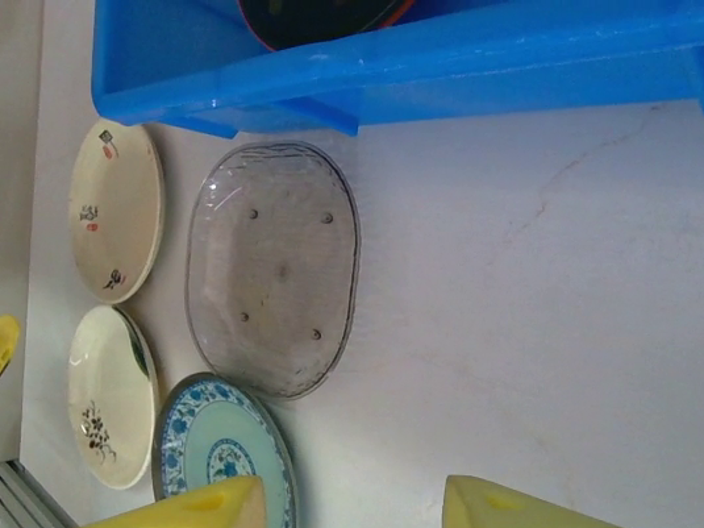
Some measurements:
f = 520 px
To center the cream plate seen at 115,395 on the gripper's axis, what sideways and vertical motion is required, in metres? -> The gripper should go 0.205 m to the left and 0.189 m down.
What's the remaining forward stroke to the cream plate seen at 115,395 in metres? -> Something like 0.295 m.
